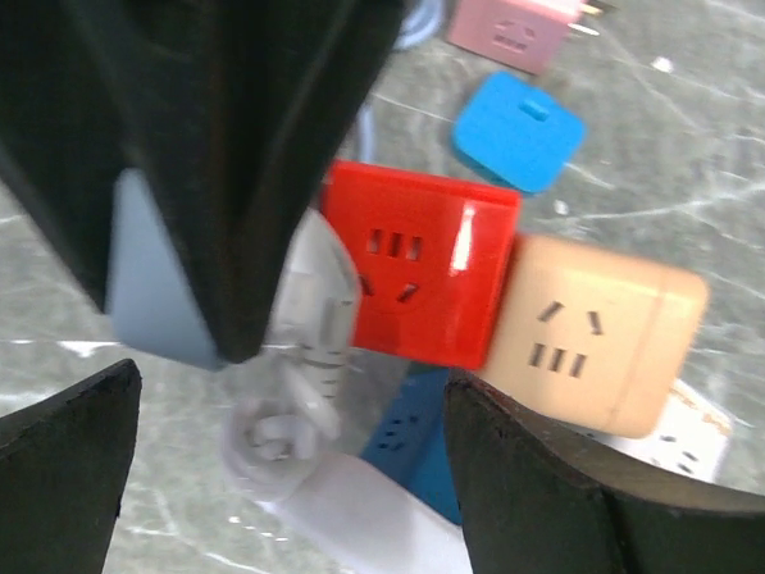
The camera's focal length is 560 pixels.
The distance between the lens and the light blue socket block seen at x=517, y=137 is 12 inches.
